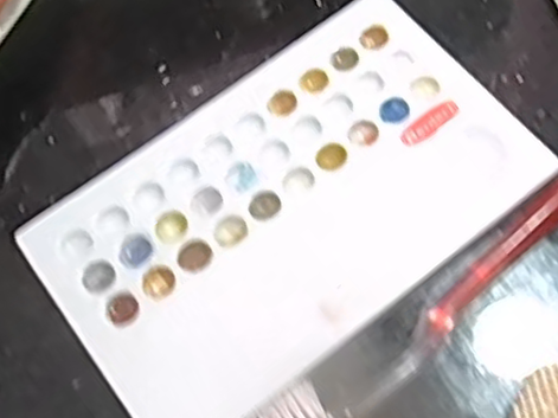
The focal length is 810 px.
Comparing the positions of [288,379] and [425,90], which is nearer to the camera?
[288,379]

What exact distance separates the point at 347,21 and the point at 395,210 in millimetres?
76

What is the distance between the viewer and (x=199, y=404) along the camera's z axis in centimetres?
23.6

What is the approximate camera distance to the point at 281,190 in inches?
10.36

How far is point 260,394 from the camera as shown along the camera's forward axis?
0.235 m

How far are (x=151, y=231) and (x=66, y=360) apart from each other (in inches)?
1.90

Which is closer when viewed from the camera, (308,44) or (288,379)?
(288,379)

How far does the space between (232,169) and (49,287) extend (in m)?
0.068

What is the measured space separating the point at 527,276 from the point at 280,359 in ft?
0.275

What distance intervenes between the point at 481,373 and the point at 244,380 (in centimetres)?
7.2

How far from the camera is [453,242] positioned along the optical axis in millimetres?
251

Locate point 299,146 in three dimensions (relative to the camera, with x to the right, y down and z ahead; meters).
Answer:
(0.007, -0.021, 0.269)

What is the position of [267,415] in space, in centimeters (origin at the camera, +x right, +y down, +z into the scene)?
(-0.3, 6.0, 23.3)

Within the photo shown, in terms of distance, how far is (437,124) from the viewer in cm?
26.6

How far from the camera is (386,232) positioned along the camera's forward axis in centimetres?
25.3

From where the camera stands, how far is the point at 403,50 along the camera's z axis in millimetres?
280

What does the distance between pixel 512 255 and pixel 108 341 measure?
0.130m

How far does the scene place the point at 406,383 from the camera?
0.793 ft

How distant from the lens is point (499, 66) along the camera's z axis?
286 millimetres

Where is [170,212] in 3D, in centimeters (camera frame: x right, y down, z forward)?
(-3.5, 0.1, 26.3)

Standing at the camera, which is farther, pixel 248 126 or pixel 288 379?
pixel 248 126
